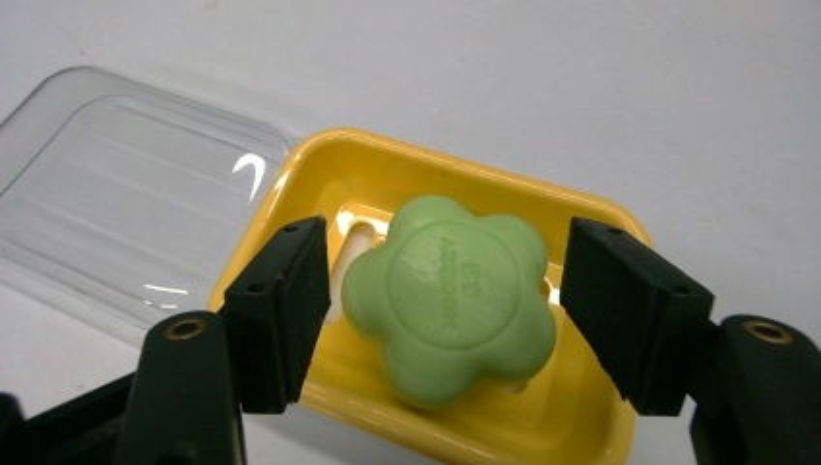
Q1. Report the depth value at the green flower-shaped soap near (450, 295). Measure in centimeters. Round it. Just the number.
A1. 12

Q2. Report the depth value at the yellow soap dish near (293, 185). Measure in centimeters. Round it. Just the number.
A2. 15

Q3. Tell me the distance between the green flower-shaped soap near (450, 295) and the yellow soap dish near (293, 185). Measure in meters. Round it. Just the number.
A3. 0.07

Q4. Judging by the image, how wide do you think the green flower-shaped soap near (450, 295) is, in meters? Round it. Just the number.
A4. 0.06

